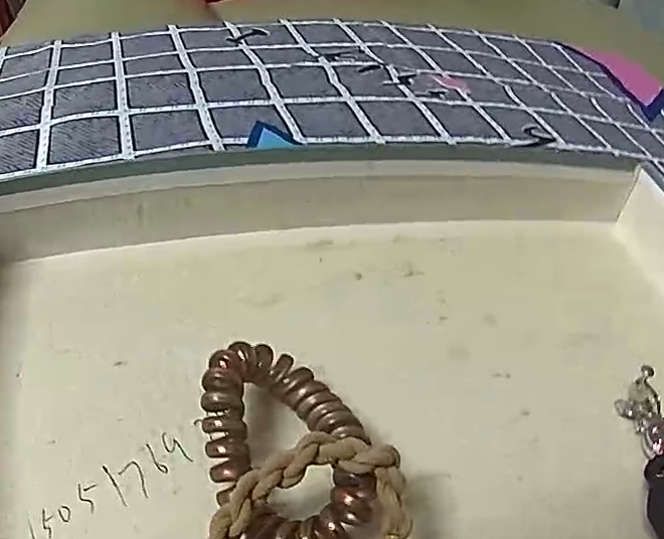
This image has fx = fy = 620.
* **point (555, 497) camera depth:** 15.9 centimetres
* **point (115, 487) depth from viewpoint:** 14.0 centimetres
* **camera depth of point (62, 232):** 20.0 centimetres
* **point (133, 350) distance to camera:** 17.5 centimetres
* **closer: point (258, 390) or point (556, 7):** Point (258, 390)
